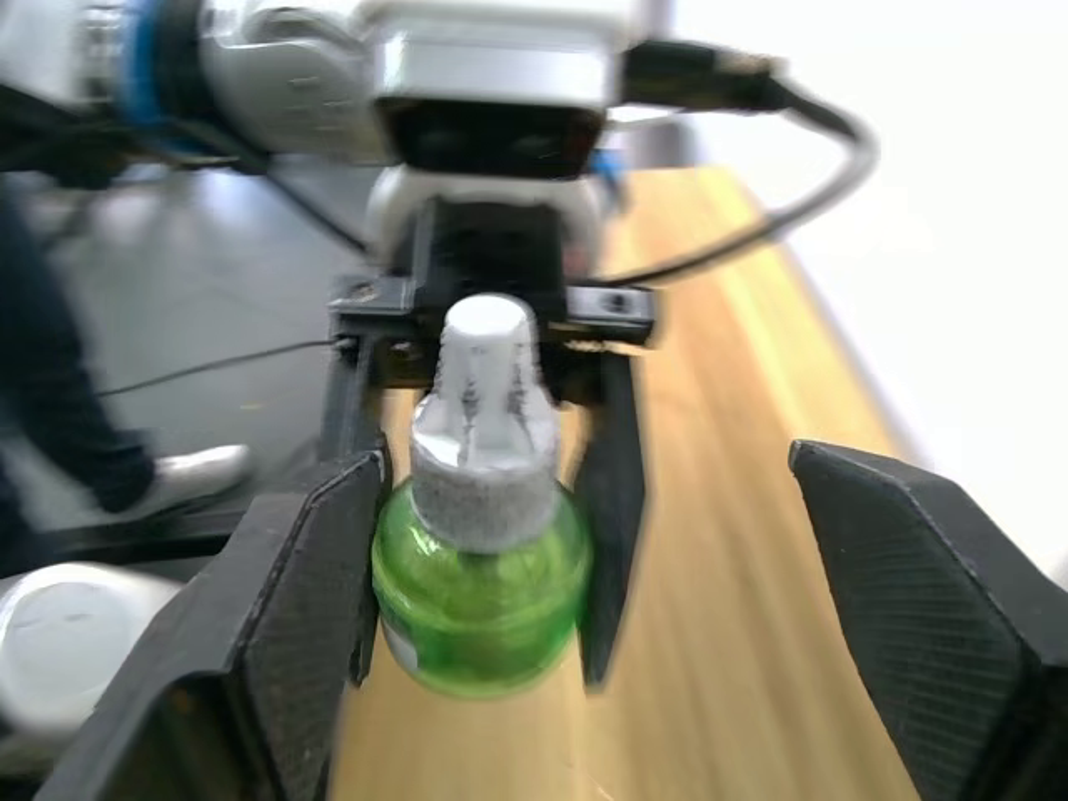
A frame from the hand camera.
Estimate where the bottle is relative to the camera in 3D, returning x, y, z in centimetres with axes x right, y down, z forward. (-0.8, 2.5, 10.7)
